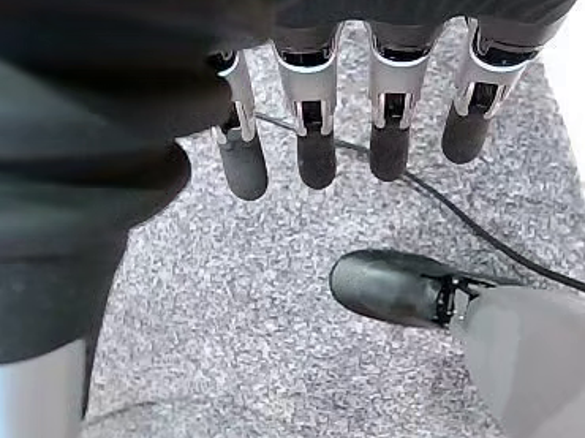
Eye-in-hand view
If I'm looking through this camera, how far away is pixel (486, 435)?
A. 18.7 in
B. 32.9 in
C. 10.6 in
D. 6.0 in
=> A. 18.7 in
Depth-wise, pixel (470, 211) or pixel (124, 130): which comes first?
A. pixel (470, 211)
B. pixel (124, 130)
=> B. pixel (124, 130)
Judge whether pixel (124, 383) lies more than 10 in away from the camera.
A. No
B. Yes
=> B. Yes
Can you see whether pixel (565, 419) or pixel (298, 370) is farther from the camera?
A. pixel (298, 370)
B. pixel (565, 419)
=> A. pixel (298, 370)
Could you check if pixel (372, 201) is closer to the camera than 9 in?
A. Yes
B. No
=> B. No
